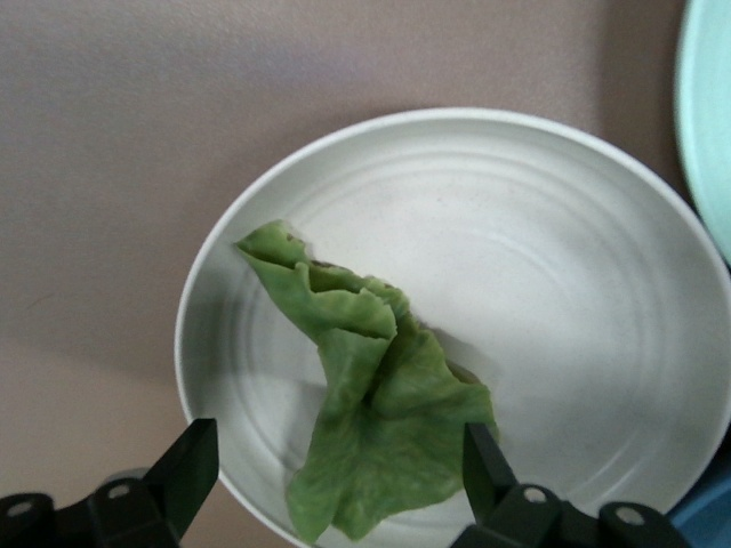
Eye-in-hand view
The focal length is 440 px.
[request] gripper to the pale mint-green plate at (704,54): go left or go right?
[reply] right
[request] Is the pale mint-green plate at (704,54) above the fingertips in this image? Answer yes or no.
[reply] yes
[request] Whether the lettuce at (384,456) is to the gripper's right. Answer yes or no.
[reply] yes
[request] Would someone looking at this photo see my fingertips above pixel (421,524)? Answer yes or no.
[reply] yes
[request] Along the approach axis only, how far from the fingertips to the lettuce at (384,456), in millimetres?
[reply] around 6 mm
